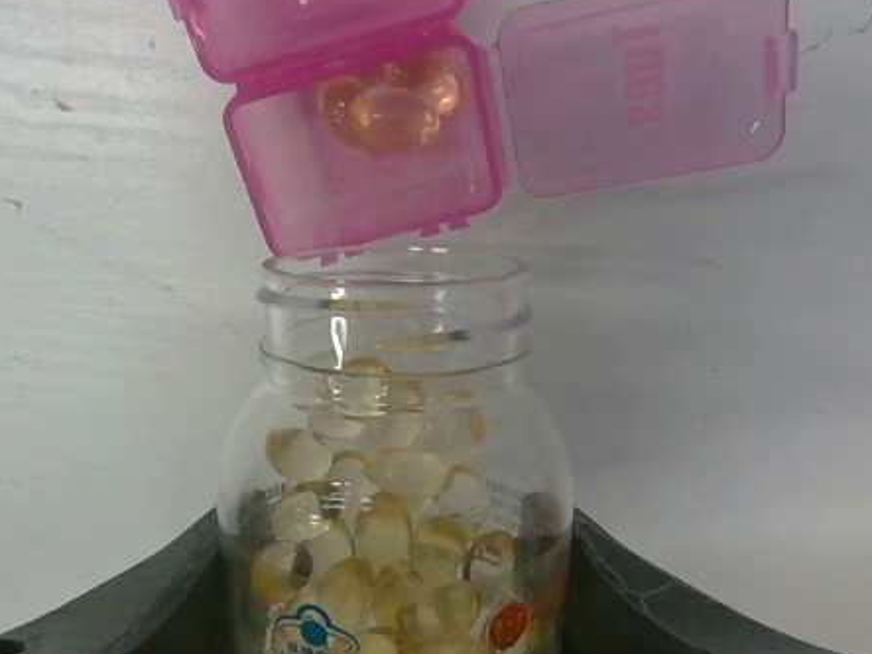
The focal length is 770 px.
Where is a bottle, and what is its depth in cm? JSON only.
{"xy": [396, 497], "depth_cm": 9.7}
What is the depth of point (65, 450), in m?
0.17
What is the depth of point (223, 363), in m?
0.16
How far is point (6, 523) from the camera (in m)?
0.18
